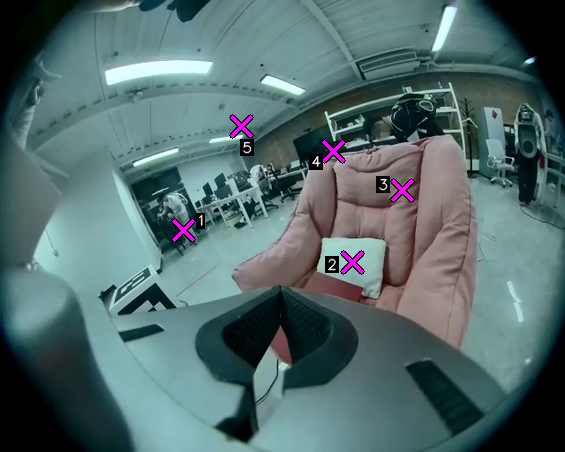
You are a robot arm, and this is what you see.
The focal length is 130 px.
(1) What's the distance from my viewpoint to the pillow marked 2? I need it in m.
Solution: 0.40
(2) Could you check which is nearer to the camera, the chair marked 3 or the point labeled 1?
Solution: chair marked 3
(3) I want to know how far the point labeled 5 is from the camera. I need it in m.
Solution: 3.60
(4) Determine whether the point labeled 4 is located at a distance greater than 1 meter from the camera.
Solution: Yep.
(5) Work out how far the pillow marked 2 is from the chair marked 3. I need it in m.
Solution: 0.31
